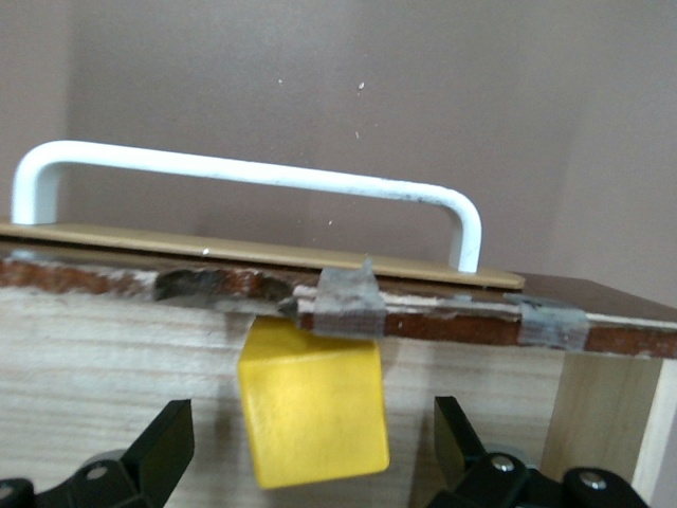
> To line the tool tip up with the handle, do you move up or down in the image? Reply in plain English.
In the camera picture, the jaws need to travel toward the handle by going up.
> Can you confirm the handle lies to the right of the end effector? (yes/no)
no
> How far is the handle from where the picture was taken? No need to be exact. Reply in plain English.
Relative to the camera, the handle sits at a depth of 14 cm.
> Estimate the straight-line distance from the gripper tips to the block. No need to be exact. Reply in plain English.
The gap from the gripper tips to the block is around 3 cm.
